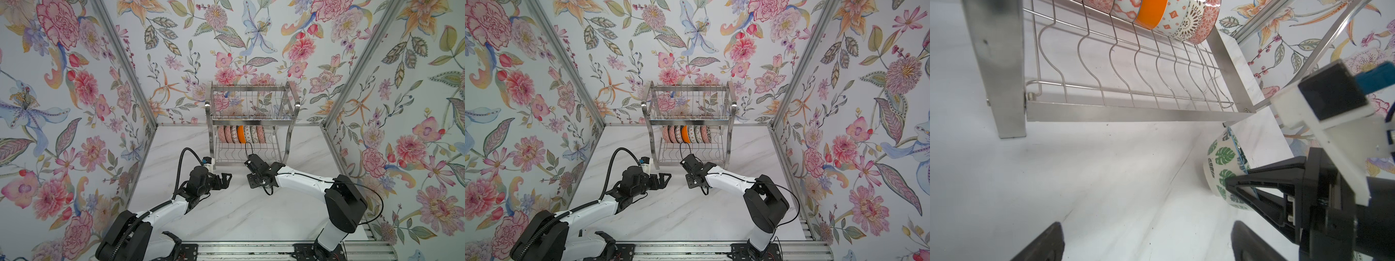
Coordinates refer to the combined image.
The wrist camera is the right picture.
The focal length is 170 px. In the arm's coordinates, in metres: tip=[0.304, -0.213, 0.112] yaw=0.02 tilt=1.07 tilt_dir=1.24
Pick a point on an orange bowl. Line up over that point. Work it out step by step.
Orange bowl: pixel (1152, 6)
Spot straight below the gripper: (1093, 233)
Error right in the picture ≈ 0.017 m
Error up in the picture ≈ 0.257 m
Picture right, in the arm's axes = (cos(yaw), sin(yaw)) = (cos(0.02), sin(0.02)) = (1.000, 0.020)
Picture up, in the arm's axes = (-sin(yaw), cos(yaw)) = (-0.020, 1.000)
Move = error right × picture right + error up × picture up = 0.017 × (1.000, 0.020) + 0.257 × (-0.020, 1.000) = (0.012, 0.257) m
New position = tip + move = (0.304, -0.213) + (0.012, 0.257) = (0.316, 0.044) m
Distance to move = √(0.012² + 0.257²) = 0.257 m
Lined up before moving (within 0.02 m)? 0.257 ≥ 0.02, so no
